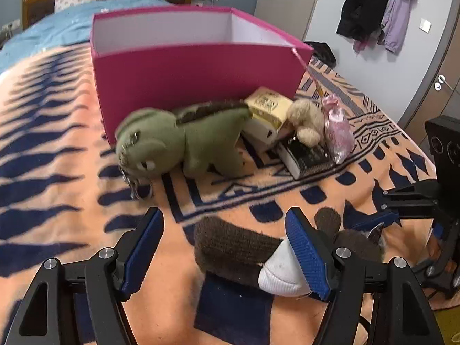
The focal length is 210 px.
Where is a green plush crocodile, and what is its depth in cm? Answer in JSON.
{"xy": [153, 139], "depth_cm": 14.8}
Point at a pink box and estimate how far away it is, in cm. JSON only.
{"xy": [169, 58], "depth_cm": 16.5}
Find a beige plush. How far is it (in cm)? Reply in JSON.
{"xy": [305, 114], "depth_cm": 20.4}
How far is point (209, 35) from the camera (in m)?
0.387
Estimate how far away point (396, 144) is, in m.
0.337
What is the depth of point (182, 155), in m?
0.166
